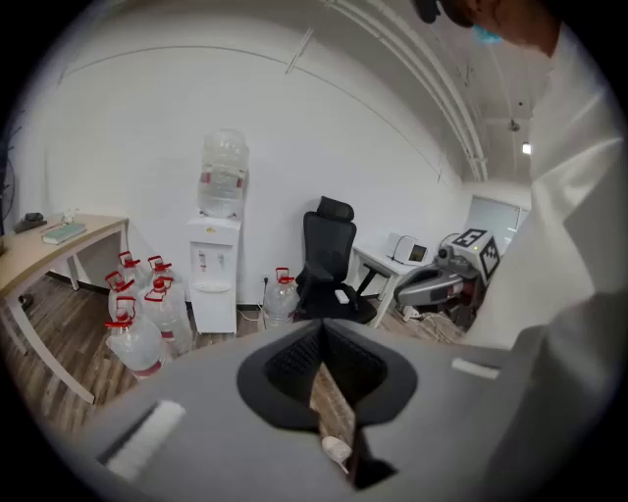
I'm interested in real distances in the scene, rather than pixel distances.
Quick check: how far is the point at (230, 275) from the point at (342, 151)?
1286 millimetres
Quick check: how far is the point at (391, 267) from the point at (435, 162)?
1928 millimetres
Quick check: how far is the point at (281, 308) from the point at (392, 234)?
1220 millimetres
